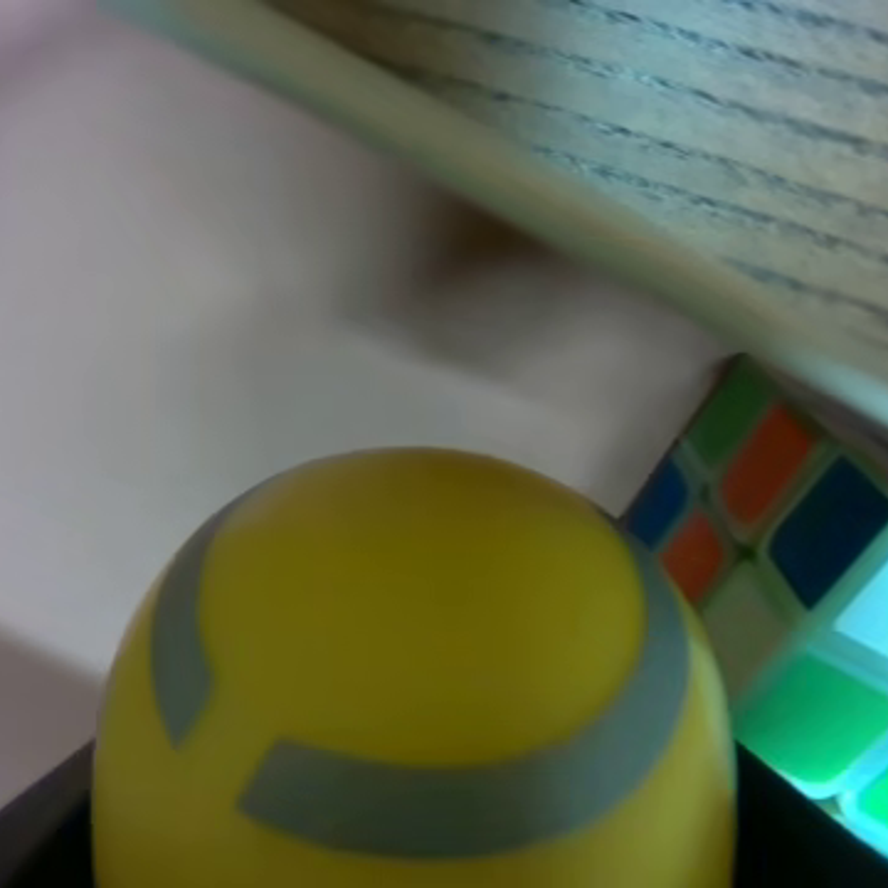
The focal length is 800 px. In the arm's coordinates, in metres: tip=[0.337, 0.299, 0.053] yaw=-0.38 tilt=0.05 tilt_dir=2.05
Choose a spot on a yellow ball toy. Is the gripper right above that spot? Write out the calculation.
Yellow ball toy: at (415, 699)
Where the gripper would land: (417, 503)
Gap right in the picture ≈ 0.002 m
Gap up in the picture ≈ 0.029 m (measured parallel to the ground, though from here the point appears below the landing spot)
Picture right, in the arm's axes = (cos(yaw), sin(yaw)) = (cos(-0.38), sin(-0.38)) = (0.929, -0.371)
Picture up, in the arm's axes = (-sin(yaw), cos(yaw)) = (0.371, 0.929)
Move = gap right × picture right + gap up × picture up = 0.002 × (0.929, -0.371) + 0.029 × (0.371, 0.929) = (0.013, 0.026) m
Target = tip + move = (0.337, 0.299) + (0.013, 0.026) = (0.350, 0.325) m
Length of the move = √(0.013² + 0.026²) = 0.029 m
Lined up (within 0.02 m)? 0.029 ≥ 0.02, so no
